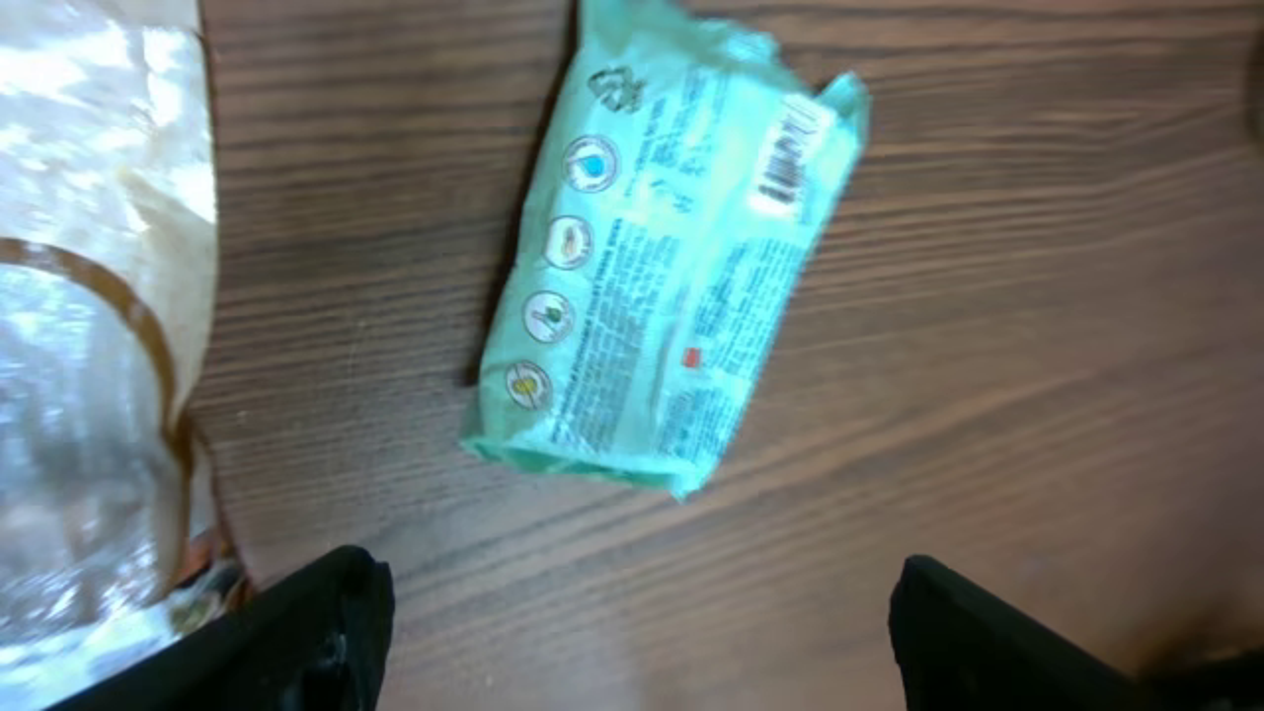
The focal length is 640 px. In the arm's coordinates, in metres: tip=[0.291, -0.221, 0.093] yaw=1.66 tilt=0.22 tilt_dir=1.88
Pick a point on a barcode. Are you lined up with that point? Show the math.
Barcode: at (796, 131)
Spot straight below the gripper: (566, 374)
Error right in the image ≈ 0.059 m
Error up in the image ≈ 0.057 m
Image right, in the arm's axes = (cos(yaw), sin(yaw)) = (cos(1.66), sin(1.66)) = (-0.089, 0.996)
Image up, in the arm's axes = (-sin(yaw), cos(yaw)) = (-0.996, -0.089)
Move = error right × image right + error up × image up = 0.059 × (-0.089, 0.996) + 0.057 × (-0.996, -0.089) = (-0.062, 0.054) m
New position = tip + move = (0.291, -0.221) + (-0.062, 0.054) = (0.229, -0.167) m
Length of the move = √((-0.062)² + 0.054²) = 0.082 m
Lined up (within 0.02 m)? 0.082 ≥ 0.02, so no
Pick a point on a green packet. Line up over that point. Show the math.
Green packet: at (696, 164)
Spot straight below the gripper: (566, 374)
Error right in the image ≈ 0.033 m
Error up in the image ≈ 0.050 m
Image right, in the arm's axes = (cos(yaw), sin(yaw)) = (cos(1.66), sin(1.66)) = (-0.089, 0.996)
Image up, in the arm's axes = (-sin(yaw), cos(yaw)) = (-0.996, -0.089)
Move = error right × image right + error up × image up = 0.033 × (-0.089, 0.996) + 0.050 × (-0.996, -0.089) = (-0.053, 0.028) m
New position = tip + move = (0.291, -0.221) + (-0.053, 0.028) = (0.238, -0.193) m
Length of the move = √((-0.053)² + 0.028²) = 0.060 m
Lined up to begin with (within 0.02 m)? 0.060 ≥ 0.02, so no
